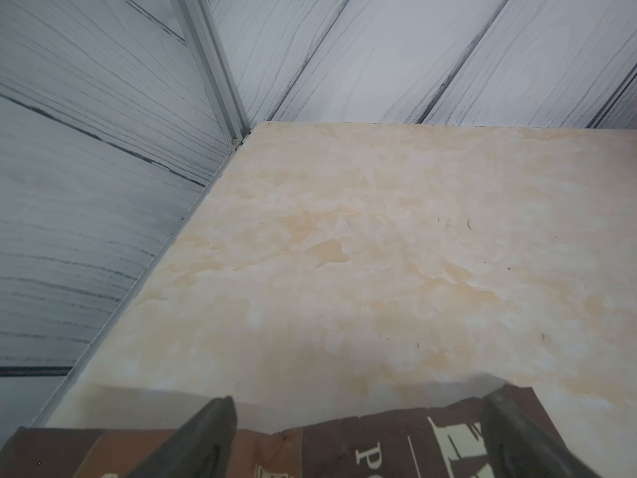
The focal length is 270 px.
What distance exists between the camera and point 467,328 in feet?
0.56

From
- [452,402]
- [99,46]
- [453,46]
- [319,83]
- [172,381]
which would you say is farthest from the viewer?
[319,83]

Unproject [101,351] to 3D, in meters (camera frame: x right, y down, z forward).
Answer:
(-0.150, 0.074, 0.202)

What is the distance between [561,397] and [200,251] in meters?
0.28

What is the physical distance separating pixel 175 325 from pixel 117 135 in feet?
0.64

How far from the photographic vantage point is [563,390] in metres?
0.14

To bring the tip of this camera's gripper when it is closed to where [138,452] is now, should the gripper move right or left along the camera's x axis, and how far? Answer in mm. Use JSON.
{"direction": "left", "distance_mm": 94}

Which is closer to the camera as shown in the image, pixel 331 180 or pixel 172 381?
pixel 172 381

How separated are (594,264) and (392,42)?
296 millimetres

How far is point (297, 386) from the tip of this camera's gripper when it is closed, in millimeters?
82

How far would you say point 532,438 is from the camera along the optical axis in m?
0.06

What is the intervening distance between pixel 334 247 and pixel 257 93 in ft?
0.85

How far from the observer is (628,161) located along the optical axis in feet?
0.86

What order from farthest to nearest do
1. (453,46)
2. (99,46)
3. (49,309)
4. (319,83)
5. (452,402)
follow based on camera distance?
(319,83)
(453,46)
(99,46)
(49,309)
(452,402)

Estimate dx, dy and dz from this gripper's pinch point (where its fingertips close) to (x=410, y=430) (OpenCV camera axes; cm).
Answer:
(3.5, 3.5, 3.4)

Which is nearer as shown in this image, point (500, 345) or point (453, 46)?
point (500, 345)

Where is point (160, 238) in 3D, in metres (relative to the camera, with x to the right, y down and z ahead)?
(-0.171, 0.001, 0.318)

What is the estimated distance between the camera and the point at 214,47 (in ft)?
1.17

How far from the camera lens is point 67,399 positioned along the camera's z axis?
7.15 inches

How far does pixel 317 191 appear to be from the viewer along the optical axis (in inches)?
11.36

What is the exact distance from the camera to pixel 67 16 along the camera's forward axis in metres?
0.26

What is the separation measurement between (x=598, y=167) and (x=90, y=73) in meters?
0.51

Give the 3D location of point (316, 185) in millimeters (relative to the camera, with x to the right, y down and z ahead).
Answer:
(1, -53, 296)

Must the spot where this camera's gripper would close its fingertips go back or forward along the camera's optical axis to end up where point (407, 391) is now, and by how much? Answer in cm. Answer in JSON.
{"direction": "forward", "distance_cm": 6.1}

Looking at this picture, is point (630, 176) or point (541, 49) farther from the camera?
point (541, 49)

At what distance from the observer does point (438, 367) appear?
15.8 centimetres

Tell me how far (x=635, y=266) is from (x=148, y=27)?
1.639ft
